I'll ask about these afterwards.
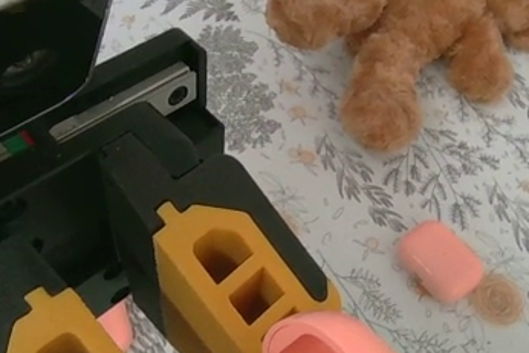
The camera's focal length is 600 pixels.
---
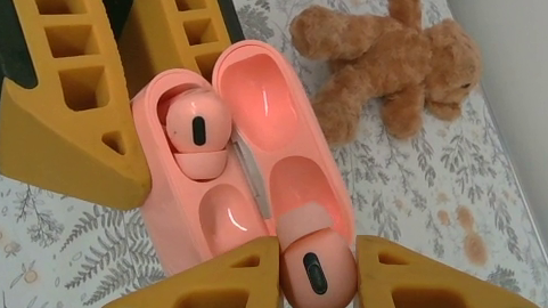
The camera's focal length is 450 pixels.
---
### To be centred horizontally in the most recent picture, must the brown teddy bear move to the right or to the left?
left

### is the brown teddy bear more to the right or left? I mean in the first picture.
right

